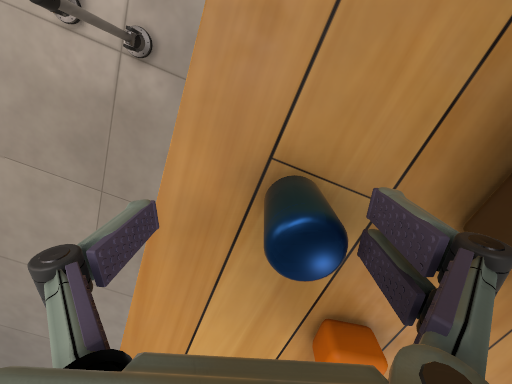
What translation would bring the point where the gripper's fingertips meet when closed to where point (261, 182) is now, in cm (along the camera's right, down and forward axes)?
(0.2, -2.3, 4.7)

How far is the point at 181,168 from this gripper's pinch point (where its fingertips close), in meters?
0.08

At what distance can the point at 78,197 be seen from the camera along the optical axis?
1.04m

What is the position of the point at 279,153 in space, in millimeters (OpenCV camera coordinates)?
(18, -29, 167)

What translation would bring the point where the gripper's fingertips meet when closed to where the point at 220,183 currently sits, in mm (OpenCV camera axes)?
(-31, -22, 48)

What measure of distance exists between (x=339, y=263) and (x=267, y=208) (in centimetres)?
5.5

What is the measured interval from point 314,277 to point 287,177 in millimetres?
75

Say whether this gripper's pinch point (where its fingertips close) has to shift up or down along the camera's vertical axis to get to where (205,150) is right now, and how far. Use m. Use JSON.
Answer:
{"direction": "up", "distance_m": 0.047}

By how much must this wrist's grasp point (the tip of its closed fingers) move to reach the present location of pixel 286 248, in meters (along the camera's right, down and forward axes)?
(0.014, 0.015, -0.009)

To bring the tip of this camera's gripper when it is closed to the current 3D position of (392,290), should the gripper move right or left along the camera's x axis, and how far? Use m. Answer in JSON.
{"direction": "right", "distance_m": 0.059}

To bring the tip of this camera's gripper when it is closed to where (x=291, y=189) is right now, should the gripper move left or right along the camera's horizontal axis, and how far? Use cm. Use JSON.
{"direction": "right", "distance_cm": 2.1}

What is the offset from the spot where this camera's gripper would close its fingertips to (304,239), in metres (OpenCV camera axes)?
(0.023, 0.010, -0.012)

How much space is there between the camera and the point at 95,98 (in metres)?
0.87

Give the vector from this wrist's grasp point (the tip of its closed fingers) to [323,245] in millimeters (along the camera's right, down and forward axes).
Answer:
(34, 13, -11)

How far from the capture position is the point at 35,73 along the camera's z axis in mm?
848

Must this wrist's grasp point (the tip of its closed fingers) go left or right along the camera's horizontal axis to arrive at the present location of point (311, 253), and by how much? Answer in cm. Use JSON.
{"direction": "right", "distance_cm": 2.8}

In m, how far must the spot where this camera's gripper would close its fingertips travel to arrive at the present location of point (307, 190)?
0.04

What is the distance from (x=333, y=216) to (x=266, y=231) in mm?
37

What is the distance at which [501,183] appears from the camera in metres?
0.17

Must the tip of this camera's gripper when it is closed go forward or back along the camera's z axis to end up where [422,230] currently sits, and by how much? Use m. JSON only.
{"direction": "back", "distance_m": 0.046}
